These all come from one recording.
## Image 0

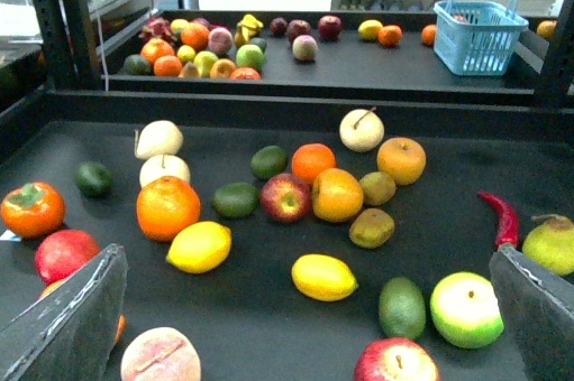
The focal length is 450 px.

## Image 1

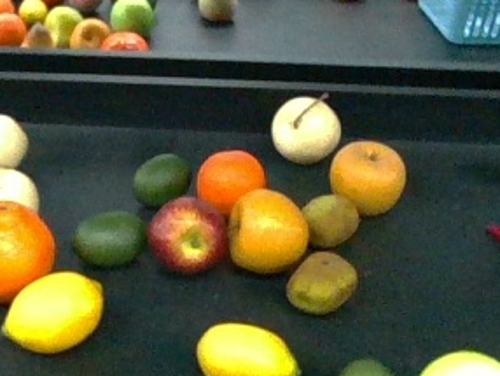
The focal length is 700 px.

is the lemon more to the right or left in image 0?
Left.

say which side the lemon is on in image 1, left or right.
Left.

